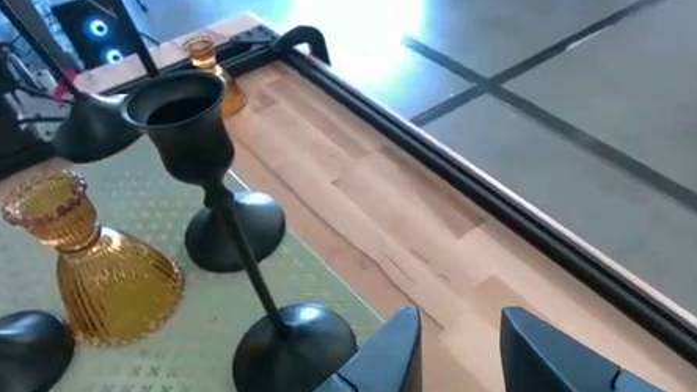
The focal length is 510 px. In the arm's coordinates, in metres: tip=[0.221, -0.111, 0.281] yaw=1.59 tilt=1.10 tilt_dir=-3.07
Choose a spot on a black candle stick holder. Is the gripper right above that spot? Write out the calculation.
Black candle stick holder: pixel (297, 344)
Going straight down, the gripper lands: below the picture
Error right in the picture: about -0.088 m
Error up in the picture: about 0.081 m
Picture right, in the arm's axes = (cos(yaw), sin(yaw)) = (cos(1.59), sin(1.59)) = (-0.019, 1.000)
Picture up, in the arm's axes = (-sin(yaw), cos(yaw)) = (-1.000, -0.019)
Move = error right * picture right + error up * picture up = -0.088 * (-0.019, 1.000) + 0.081 * (-1.000, -0.019) = (-0.079, -0.090) m
New position = tip + move = (0.221, -0.111) + (-0.079, -0.090) = (0.142, -0.201) m
Length of the move = sqrt((-0.079)^2 + (-0.090)^2) = 0.120 m
Lined up (within 0.02 m)? 0.120 >= 0.02, so no
